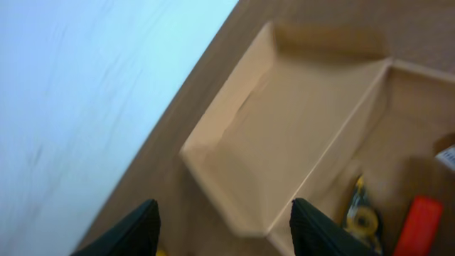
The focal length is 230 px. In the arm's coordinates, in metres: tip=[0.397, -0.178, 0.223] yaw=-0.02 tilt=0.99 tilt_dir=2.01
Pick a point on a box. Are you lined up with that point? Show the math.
Box: pixel (325, 110)
Going straight down, the gripper lands at: (335, 220)
Gap right in the picture ≈ 0.023 m, ignoring height (the point only appears left of the landing spot because of the viewpoint)
Gap up in the picture ≈ 0.096 m
Picture right, in the arm's axes = (cos(yaw), sin(yaw)) = (cos(-0.02), sin(-0.02)) = (1.000, -0.020)
Picture up, in the arm's axes = (-sin(yaw), cos(yaw)) = (0.020, 1.000)
Move = gap right × picture right + gap up × picture up = 0.023 × (1.000, -0.020) + 0.096 × (0.020, 1.000) = (0.025, 0.096) m
Goal = tip + move = (0.397, -0.178) + (0.025, 0.096) = (0.422, -0.082) m
Length of the move = √(0.025² + 0.096²) = 0.099 m
Lined up (within 0.02 m)? 0.099 ≥ 0.02, so no
